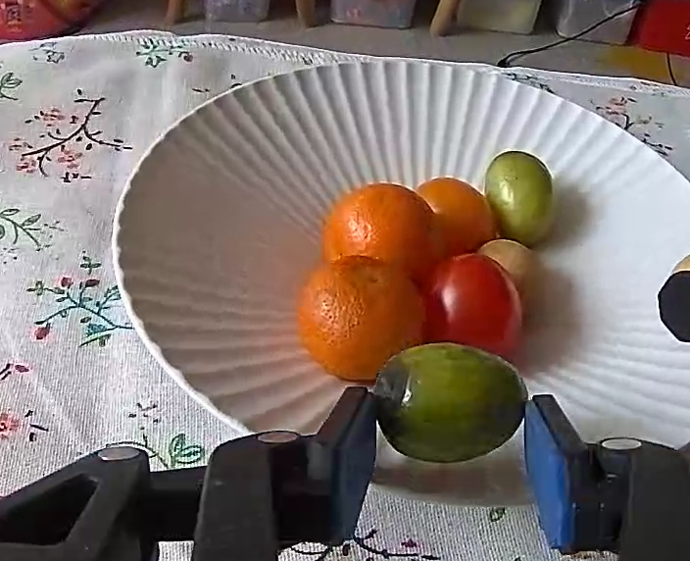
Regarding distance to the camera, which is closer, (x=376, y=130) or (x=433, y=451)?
(x=433, y=451)

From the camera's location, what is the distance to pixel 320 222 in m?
0.266

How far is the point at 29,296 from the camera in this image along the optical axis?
238mm

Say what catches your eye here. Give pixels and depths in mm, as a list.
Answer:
- green oval fruit [450, 399]: 142 mm

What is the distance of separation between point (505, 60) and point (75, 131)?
943 millimetres

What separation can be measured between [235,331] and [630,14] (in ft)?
3.942

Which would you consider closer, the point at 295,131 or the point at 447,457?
the point at 447,457

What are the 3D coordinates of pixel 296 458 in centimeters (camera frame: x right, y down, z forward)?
(-0.8, 2.7, 11.0)

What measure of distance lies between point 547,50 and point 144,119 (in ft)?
3.311

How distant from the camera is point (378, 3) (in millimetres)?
1141

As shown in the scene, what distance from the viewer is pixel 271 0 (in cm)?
115.2

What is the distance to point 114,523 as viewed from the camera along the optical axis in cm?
8.3

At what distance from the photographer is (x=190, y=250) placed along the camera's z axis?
22.4cm

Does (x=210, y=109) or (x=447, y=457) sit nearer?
(x=447, y=457)

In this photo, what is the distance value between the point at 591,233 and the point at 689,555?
208 mm

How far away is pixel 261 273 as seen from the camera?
237mm

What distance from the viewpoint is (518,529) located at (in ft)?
0.631

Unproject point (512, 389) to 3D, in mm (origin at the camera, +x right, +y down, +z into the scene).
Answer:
(34, 23, 146)
